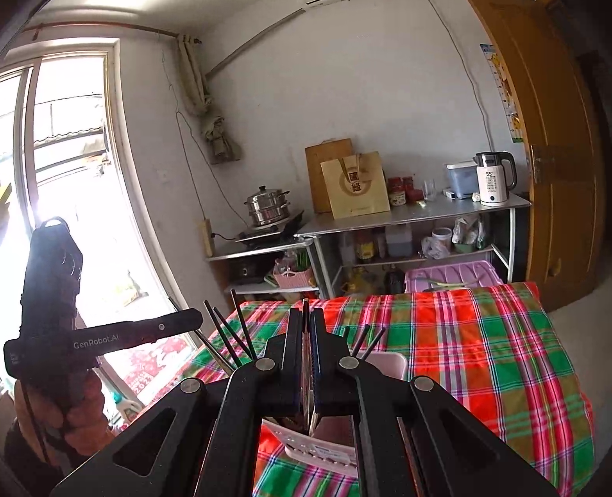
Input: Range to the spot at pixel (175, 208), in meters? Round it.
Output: 1.27m
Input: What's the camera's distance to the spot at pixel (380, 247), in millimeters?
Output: 1430mm
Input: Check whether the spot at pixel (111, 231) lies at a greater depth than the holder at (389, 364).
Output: yes
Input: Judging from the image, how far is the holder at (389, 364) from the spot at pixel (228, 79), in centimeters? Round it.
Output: 198cm
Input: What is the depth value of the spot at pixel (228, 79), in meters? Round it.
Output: 1.43m
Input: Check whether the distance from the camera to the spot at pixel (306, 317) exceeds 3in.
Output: yes
